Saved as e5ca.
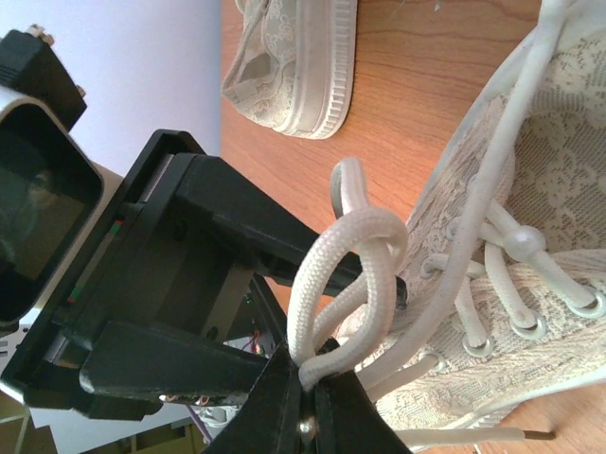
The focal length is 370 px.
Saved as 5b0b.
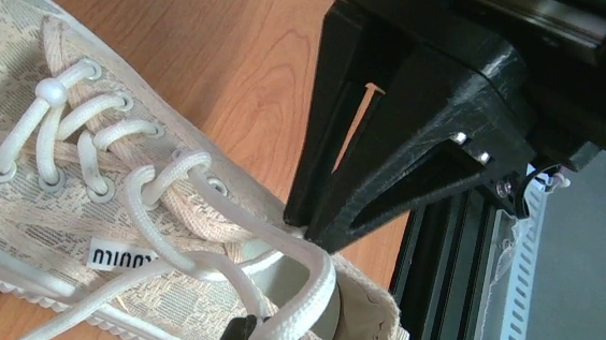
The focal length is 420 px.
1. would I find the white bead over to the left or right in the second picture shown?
left
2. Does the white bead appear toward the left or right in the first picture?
right
